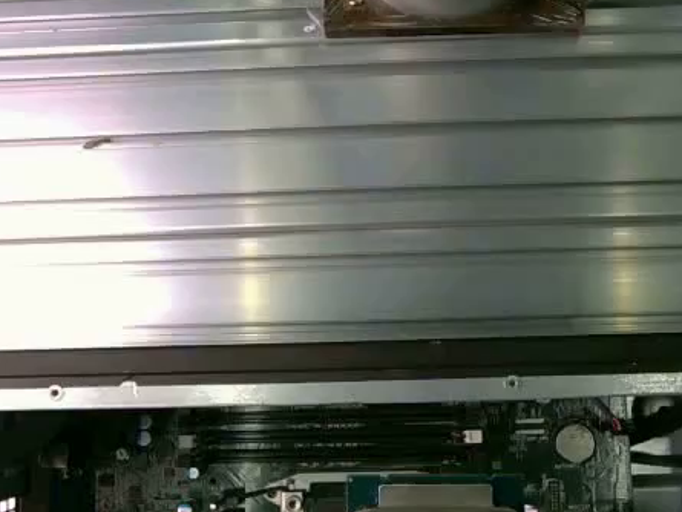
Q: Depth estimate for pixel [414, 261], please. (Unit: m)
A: 0.364 m
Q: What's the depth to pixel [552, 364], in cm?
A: 17.3 cm
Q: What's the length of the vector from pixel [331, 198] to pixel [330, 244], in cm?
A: 2.8 cm
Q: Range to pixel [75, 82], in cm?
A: 40.8 cm
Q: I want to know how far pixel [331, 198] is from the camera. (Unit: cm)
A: 37.6 cm
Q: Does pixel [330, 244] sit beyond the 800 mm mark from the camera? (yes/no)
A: no
